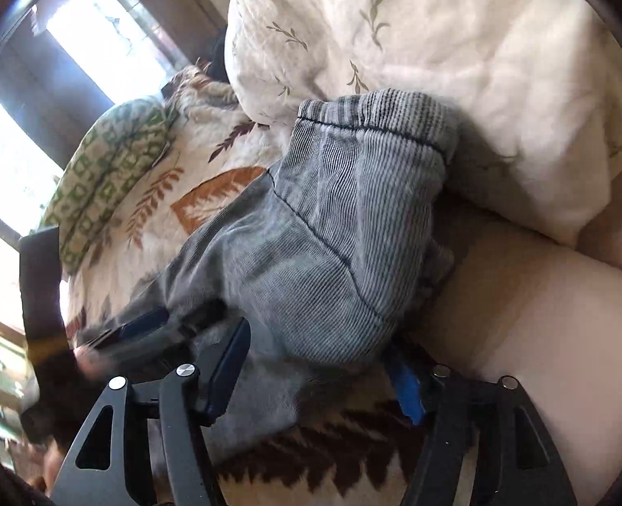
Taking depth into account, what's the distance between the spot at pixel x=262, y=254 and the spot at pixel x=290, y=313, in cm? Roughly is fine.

4 cm

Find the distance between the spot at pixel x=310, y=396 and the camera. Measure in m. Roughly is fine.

0.12 m

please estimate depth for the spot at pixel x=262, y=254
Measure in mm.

125 mm

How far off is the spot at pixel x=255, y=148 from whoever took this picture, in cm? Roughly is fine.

27 cm

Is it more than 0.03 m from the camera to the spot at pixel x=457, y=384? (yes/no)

yes

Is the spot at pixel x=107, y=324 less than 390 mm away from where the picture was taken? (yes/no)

yes

